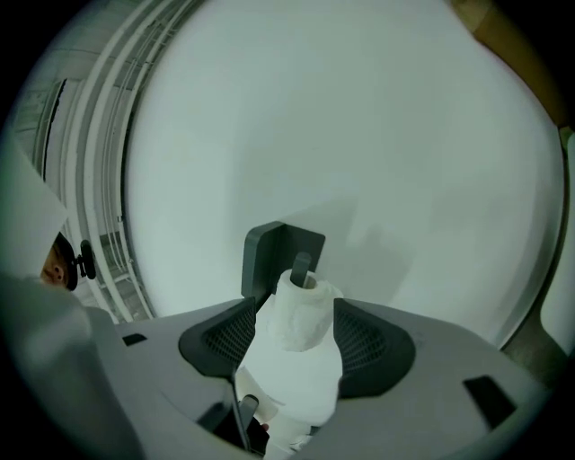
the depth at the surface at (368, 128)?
around 0.182 m
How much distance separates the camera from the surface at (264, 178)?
around 0.259 m
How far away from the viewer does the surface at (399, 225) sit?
around 0.203 m
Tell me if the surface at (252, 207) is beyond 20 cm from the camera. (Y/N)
Y
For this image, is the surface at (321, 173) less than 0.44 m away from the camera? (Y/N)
Y
